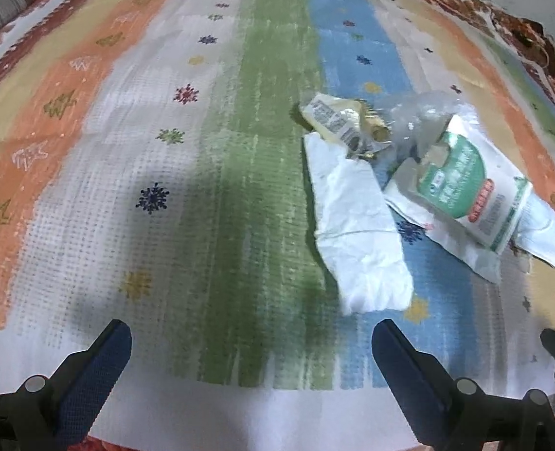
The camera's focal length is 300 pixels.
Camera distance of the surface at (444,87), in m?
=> 0.334 meters
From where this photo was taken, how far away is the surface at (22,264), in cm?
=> 14.8 centimeters
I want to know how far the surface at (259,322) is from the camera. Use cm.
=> 16.6 centimeters
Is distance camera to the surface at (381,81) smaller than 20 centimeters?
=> no
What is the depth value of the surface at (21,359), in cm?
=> 12.2 centimeters
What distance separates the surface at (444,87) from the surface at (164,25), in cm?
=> 38.2 centimeters
